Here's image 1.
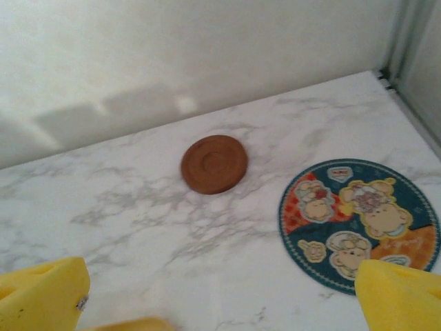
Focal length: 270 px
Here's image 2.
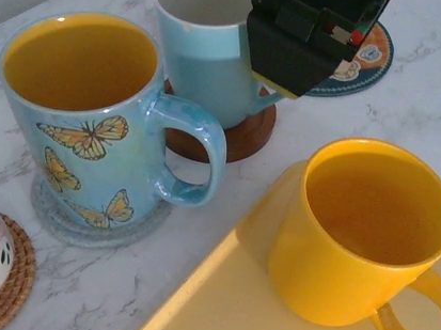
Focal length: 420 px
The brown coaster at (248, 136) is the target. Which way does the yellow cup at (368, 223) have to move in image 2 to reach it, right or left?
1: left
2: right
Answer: 1: left
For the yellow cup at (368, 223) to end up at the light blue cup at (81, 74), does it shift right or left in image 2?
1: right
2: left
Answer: 2: left
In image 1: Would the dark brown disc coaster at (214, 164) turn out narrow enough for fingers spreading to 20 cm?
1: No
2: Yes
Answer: 2: Yes
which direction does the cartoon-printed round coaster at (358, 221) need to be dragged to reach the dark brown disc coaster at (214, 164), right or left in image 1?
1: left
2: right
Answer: 1: left
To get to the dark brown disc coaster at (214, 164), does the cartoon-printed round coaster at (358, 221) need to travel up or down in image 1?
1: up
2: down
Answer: 1: up
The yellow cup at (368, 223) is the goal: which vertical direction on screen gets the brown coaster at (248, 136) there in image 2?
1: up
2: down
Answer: 2: down
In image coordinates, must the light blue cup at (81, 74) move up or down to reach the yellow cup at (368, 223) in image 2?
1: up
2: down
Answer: 2: down
